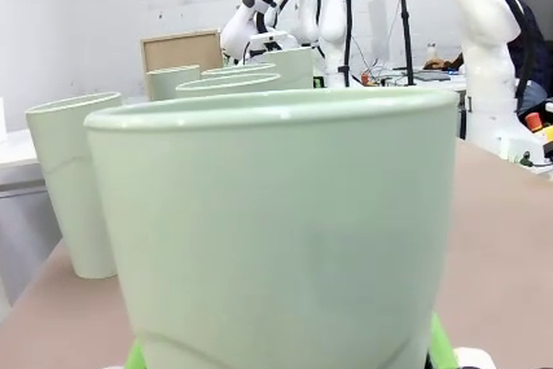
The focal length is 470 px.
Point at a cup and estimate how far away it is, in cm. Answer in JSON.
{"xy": [280, 306], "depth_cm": 7.1}
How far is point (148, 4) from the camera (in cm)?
350.4
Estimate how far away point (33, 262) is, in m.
2.253
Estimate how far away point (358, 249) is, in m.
0.069
